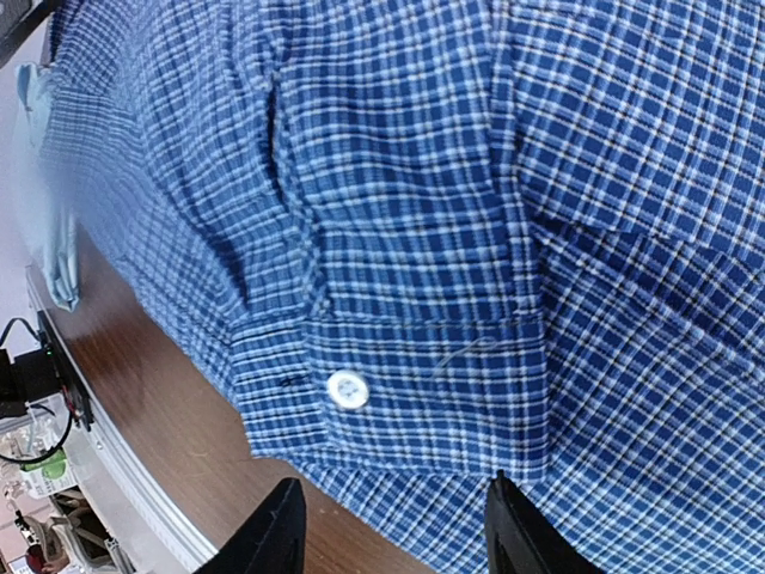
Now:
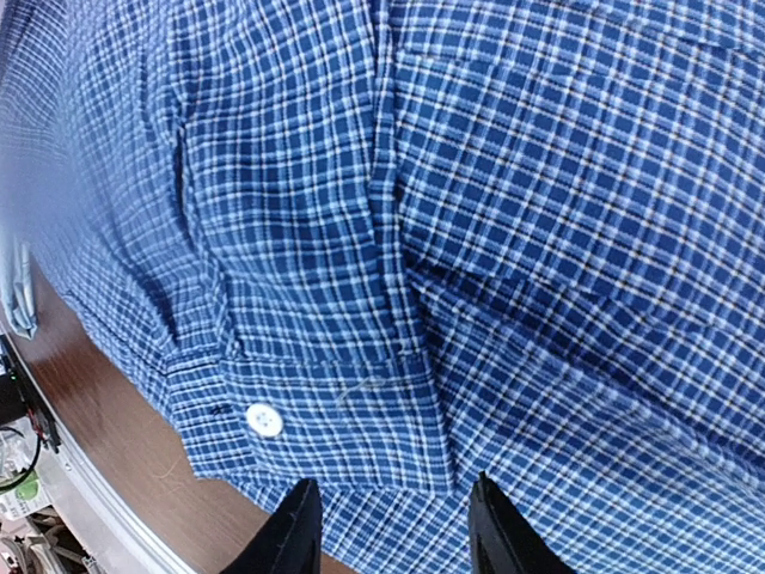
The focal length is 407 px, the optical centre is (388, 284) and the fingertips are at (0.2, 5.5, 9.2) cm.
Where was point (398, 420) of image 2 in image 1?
[499, 399]
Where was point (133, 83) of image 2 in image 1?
[216, 34]
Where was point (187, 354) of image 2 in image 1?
[258, 319]
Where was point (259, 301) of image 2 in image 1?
[358, 255]
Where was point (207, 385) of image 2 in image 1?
[279, 353]
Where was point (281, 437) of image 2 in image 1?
[364, 409]
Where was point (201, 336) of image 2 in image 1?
[278, 299]
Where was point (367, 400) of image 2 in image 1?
[470, 369]
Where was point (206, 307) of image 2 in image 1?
[287, 266]
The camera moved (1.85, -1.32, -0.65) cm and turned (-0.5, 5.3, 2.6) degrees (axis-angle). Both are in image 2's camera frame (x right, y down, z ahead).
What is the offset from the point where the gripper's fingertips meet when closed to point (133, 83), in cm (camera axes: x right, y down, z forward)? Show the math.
In image 1: (216, 34)
Lens distortion: significant, but it mostly cancels in the depth
Without the rotation = (216, 34) rotated by (0.5, -5.3, -2.6) degrees = (156, 27)
Parallax in y = 27 − 83 = -56 px
Pixels from centre = 27 − 284 = -257 px
Depth = (focal length × move down − pixels from centre × move ahead) ÷ parallax = (407 × (-1.32) − (-257) × (-0.65)) ÷ (-56) = (-537.24 − 167.05) ÷ (-56) = -704.29 ÷ (-56) = 12.6 cm
Right of the camera ≈ -10.2 cm
Down from the camera ≈ -8.1 cm
From the fingertips = (right, down, depth) − fingertips = (-10.2, -8.1, 12.6) − (0.2, 5.5, 9.2) = (-10.4, -13.6, 3.4) cm
Between the fingers? no
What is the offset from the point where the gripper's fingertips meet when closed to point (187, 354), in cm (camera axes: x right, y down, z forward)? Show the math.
In image 1: (258, 319)
Lens distortion: too large to triangulate
Estimated depth ≈ 13.7 cm
Right of the camera ≈ -7.5 cm
Down from the camera ≈ 2.6 cm
From the fingertips = (right, down, depth) − fingertips = (-7.5, 2.6, 13.7) − (0.2, 5.5, 9.2) = (-7.7, -2.9, 4.5) cm
Between the fingers? no
